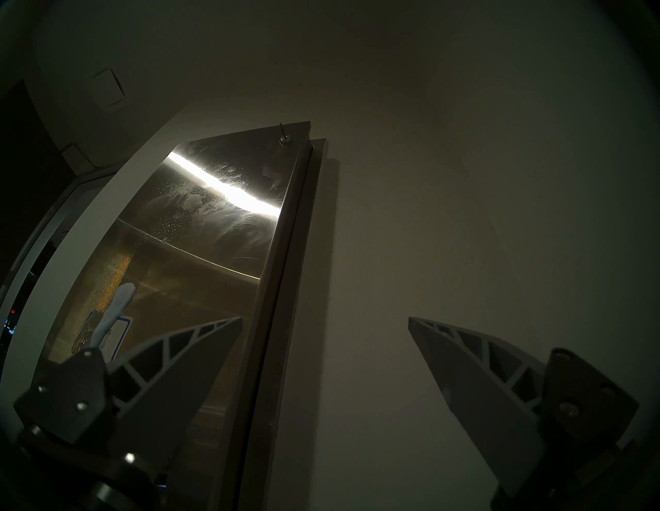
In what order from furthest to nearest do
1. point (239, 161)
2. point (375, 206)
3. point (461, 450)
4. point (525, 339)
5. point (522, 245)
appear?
point (239, 161)
point (375, 206)
point (522, 245)
point (525, 339)
point (461, 450)

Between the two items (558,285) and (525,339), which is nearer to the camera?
(525,339)

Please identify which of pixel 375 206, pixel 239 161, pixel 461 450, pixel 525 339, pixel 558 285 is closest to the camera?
pixel 461 450

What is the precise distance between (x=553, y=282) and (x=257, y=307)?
1.074 feet

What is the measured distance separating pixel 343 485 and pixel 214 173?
43.4 centimetres

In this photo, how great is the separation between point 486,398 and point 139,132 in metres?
2.155

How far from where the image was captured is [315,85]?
30.58 inches

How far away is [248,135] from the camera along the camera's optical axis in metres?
0.465

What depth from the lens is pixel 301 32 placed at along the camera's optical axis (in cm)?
102.1

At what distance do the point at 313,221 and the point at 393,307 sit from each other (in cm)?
17.4

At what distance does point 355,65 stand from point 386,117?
1.670 ft

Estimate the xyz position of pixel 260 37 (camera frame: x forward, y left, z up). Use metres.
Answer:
(1.069, 0.322, 1.056)

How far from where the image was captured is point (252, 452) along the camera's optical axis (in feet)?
0.640

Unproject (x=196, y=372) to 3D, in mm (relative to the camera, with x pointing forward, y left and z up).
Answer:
(79, 43, -40)

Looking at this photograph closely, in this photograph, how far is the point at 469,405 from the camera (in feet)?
0.223

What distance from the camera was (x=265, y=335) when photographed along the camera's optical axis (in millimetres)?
262

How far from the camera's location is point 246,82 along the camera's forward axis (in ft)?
3.138

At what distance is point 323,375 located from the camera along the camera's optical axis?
0.237 meters

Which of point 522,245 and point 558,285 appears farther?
point 522,245

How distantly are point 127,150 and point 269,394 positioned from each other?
2.116 meters

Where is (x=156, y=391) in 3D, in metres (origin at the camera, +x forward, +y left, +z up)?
(0.061, 0.046, -0.038)

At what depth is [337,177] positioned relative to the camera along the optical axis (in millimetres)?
434
